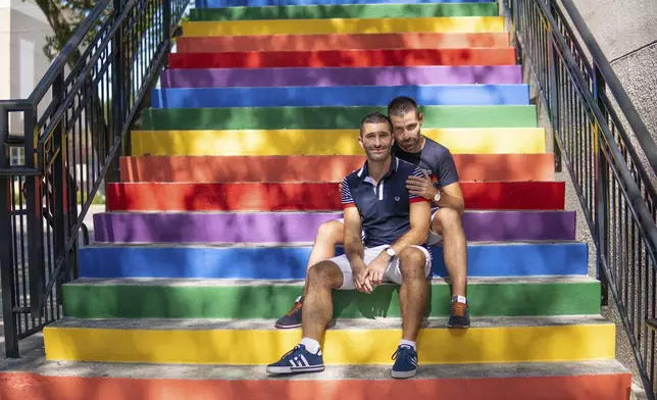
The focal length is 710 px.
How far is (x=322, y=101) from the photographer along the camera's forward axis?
5.82 m

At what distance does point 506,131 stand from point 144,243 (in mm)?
2703

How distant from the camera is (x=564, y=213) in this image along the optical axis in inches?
171

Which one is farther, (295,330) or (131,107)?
(131,107)

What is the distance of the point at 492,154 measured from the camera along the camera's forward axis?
4914 mm

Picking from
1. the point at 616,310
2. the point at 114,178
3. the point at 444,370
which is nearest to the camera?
the point at 444,370

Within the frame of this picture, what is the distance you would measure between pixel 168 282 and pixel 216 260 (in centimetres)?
30

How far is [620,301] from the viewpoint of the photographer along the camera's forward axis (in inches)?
141

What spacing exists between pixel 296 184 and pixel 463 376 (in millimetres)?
1818

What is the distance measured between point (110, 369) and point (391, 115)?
200 cm

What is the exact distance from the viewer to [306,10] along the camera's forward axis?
23.6 ft

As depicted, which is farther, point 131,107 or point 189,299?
point 131,107

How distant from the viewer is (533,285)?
382 cm

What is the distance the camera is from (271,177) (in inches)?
198

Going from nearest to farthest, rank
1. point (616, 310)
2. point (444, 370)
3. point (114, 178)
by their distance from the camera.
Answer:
point (444, 370), point (616, 310), point (114, 178)

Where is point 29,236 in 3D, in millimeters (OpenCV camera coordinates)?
(-1542, 186, 3643)

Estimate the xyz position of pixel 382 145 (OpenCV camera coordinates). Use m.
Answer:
(0.28, -0.28, 3.69)

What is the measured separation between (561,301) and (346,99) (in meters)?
2.67

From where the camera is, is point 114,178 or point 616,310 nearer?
point 616,310

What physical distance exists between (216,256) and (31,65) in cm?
3656

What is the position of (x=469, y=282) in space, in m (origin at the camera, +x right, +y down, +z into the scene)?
(0.78, 0.45, 3.89)

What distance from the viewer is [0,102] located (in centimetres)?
353

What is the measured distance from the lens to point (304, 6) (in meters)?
7.19
